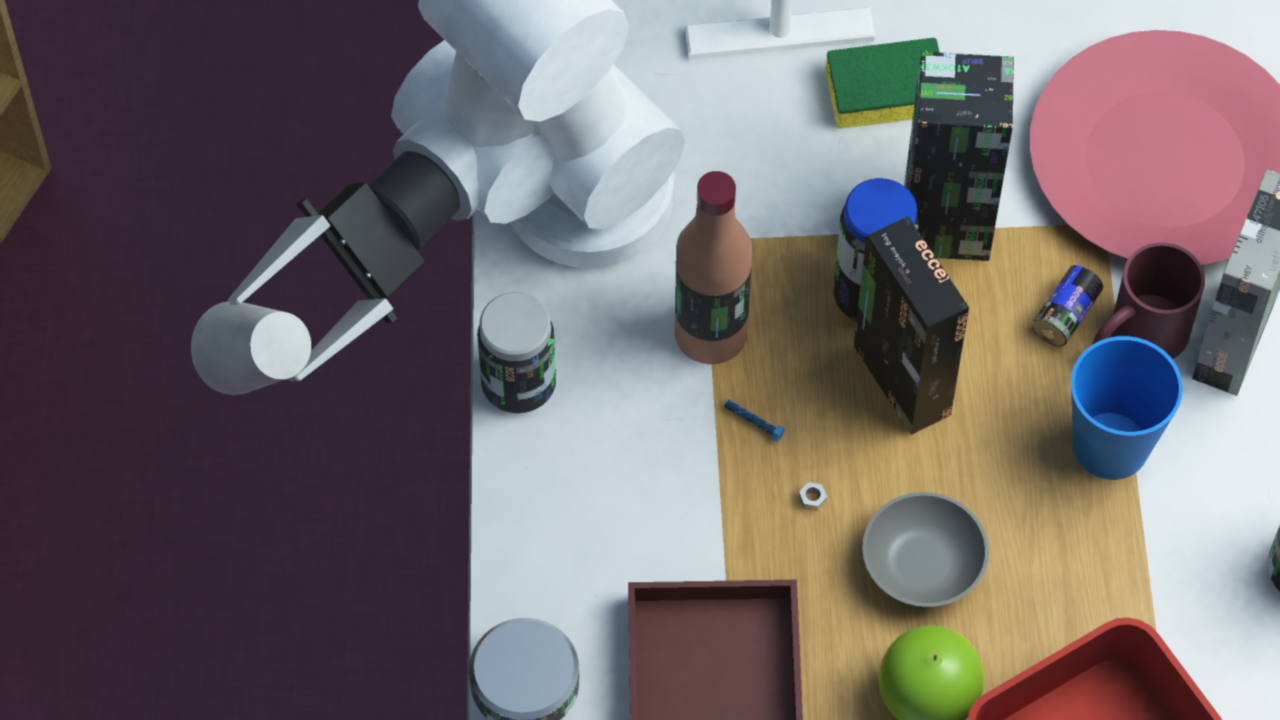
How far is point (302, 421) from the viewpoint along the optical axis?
12.489ft

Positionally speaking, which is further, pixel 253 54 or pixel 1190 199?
pixel 253 54

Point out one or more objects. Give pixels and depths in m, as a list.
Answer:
- can (524,671): 2.742 m
- box (910,325): 2.752 m

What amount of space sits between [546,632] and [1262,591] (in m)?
0.568

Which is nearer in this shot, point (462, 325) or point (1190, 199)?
point (1190, 199)

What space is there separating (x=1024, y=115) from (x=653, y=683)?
0.611m

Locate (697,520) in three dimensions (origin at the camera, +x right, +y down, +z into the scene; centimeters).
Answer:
(4.6, 12.8, 284.1)

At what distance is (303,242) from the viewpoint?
9.021 ft

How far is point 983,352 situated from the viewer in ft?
9.557

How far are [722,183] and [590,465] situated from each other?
283 millimetres

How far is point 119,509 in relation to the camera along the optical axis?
375.7 cm

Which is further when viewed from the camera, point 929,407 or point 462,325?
point 462,325

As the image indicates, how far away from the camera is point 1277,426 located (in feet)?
9.453

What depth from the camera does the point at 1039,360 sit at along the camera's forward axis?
9.545 feet

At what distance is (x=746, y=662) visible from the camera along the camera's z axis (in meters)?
2.780

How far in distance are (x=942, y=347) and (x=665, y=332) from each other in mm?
267

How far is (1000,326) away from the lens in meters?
2.924

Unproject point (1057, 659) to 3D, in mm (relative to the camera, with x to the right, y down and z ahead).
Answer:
(318, 228, 2710)
